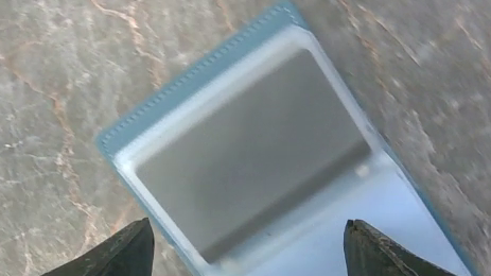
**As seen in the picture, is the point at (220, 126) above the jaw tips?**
yes

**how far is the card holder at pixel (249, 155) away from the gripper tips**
~0.046 metres

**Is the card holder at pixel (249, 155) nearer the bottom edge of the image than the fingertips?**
no

